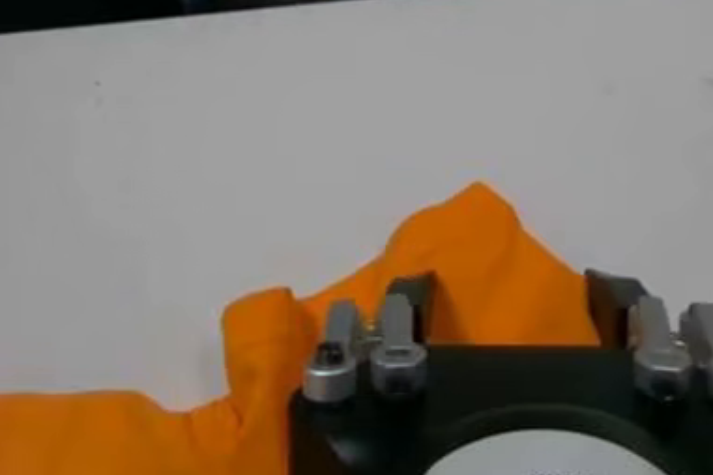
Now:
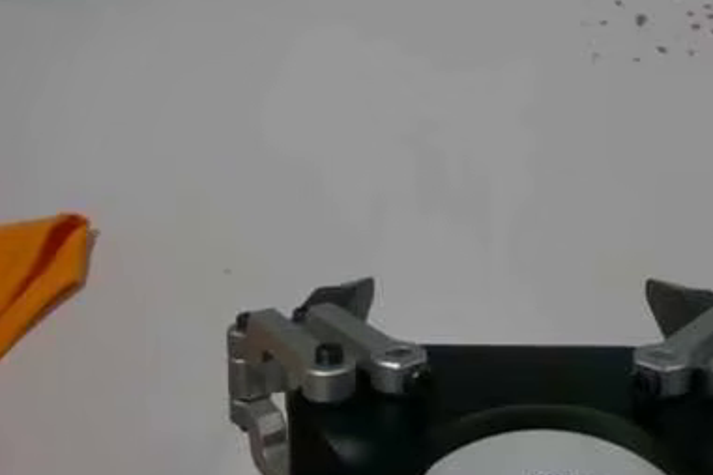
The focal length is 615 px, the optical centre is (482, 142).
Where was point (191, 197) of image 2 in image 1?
out of view
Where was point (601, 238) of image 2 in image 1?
out of view
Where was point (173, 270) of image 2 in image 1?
out of view
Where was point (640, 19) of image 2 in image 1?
out of view
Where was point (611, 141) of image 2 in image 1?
out of view
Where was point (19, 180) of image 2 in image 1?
out of view
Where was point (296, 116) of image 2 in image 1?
[195, 368]
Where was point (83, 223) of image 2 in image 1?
out of view
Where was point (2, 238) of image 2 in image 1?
out of view
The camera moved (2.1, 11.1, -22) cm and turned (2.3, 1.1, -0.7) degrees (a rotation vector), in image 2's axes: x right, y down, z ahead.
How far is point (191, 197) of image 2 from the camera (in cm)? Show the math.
In image 1: out of view, so can't triangulate
Depth by eye ≈ 39.6 cm
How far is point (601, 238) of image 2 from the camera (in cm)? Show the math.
In image 1: out of view, so can't triangulate
Depth by eye ≈ 33.4 cm
